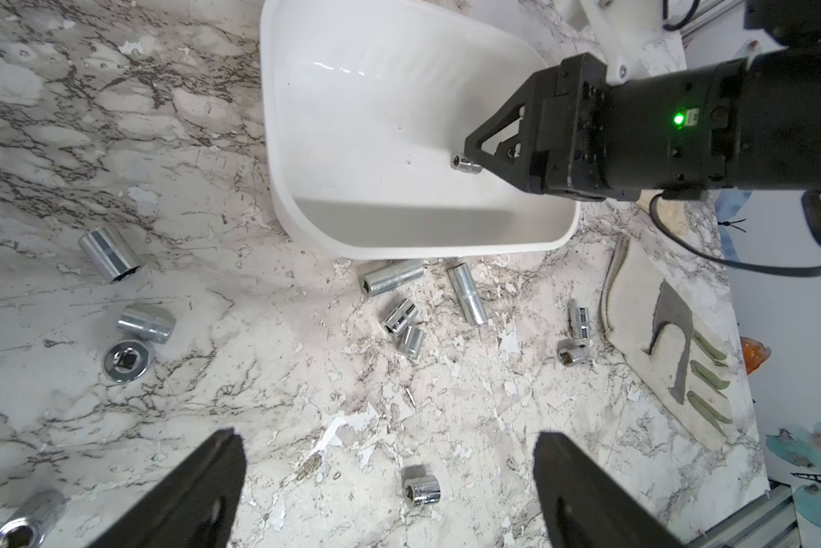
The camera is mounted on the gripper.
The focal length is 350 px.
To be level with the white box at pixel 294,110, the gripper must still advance 0.205 m.
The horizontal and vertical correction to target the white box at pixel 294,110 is 0.066 m to the left and 0.058 m up.
